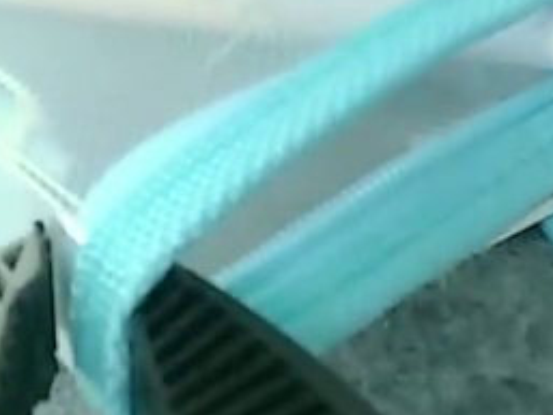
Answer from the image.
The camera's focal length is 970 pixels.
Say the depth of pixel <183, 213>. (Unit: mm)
117 mm
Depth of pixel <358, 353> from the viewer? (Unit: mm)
204 mm
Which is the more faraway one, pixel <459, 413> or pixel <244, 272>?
Pixel <459, 413>
